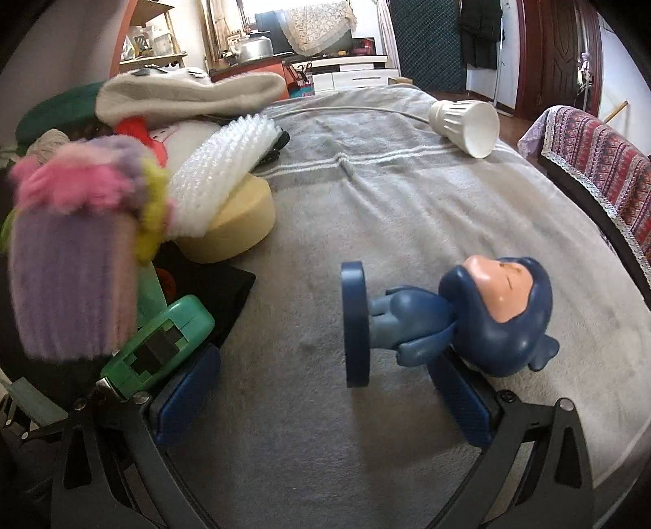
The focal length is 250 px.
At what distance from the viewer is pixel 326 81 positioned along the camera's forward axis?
5.401 feet

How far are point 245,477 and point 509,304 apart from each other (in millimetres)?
115

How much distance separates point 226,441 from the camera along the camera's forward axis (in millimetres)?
80

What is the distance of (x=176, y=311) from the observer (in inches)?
3.29

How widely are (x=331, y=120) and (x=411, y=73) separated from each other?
93.70 inches

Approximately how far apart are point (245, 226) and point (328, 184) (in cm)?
7.8

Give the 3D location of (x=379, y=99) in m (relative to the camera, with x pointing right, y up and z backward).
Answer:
(0.083, 0.244, -0.292)

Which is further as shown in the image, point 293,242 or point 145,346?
point 293,242

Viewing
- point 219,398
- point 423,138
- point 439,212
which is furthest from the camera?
point 423,138

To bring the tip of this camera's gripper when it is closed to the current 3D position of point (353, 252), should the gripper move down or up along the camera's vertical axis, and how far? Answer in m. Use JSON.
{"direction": "up", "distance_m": 0.046}

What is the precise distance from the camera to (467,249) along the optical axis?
117 millimetres

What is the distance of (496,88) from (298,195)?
99.56 inches

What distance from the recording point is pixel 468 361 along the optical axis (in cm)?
7.3

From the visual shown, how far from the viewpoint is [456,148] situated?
0.595 ft

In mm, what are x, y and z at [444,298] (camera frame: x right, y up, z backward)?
(43, -10, -80)

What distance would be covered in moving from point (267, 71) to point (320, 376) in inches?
59.70

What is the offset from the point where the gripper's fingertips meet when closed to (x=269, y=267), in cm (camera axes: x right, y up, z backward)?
(-2.8, 3.8, -0.4)

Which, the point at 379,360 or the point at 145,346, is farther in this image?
the point at 379,360

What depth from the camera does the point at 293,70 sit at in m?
1.103

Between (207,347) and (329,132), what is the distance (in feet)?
0.780

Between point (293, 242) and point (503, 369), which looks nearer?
point (503, 369)

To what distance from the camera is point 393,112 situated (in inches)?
10.00

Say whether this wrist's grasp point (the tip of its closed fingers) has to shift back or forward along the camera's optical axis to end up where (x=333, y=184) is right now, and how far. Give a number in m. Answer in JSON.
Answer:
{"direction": "forward", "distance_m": 0.042}

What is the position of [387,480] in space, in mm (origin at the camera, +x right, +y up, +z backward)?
(24, -75, -64)

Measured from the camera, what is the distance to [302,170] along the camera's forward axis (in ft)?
0.624

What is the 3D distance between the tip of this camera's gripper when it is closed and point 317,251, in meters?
0.047

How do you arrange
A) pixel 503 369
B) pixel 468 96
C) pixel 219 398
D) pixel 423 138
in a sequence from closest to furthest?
pixel 503 369 < pixel 219 398 < pixel 423 138 < pixel 468 96
